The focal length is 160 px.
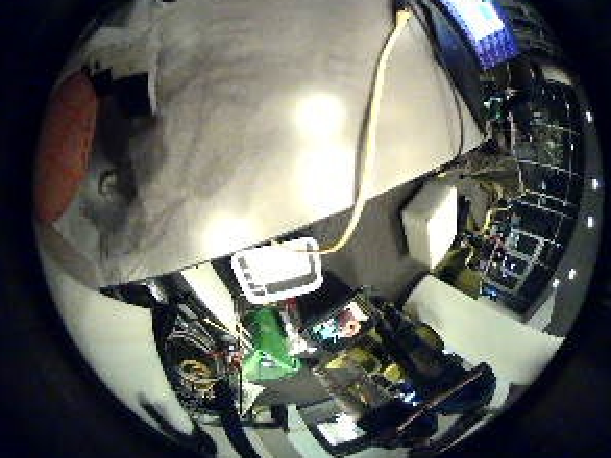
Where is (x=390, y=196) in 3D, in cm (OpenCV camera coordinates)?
(62.7, -21.6, 103.5)

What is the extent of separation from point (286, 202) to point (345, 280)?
1180 mm

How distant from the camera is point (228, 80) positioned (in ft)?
0.193

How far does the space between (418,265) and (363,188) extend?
6.608 feet

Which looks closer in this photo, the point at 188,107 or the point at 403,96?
the point at 188,107

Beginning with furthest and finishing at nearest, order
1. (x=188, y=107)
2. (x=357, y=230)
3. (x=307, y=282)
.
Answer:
(x=357, y=230)
(x=307, y=282)
(x=188, y=107)

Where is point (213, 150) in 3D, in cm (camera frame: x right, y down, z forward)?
(-5.3, -4.1, 7.4)

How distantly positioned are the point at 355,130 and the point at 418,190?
1421 millimetres

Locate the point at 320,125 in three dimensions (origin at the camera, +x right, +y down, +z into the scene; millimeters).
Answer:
(9, -67, 88)

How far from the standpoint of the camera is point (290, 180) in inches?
3.80

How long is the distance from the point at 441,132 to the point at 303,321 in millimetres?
973

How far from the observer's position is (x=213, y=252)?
0.097 m

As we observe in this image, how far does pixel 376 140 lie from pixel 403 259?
1618mm

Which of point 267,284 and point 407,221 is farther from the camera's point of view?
point 407,221

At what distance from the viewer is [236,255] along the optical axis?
618 millimetres

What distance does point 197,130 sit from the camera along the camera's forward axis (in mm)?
66

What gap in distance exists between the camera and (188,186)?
0.077 metres

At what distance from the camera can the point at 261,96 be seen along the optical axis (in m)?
0.070

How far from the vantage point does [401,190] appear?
1.055 metres

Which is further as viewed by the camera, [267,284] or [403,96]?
[267,284]

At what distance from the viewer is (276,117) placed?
3.07 inches

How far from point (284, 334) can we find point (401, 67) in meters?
1.234

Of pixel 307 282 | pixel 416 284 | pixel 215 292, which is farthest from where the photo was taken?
pixel 416 284
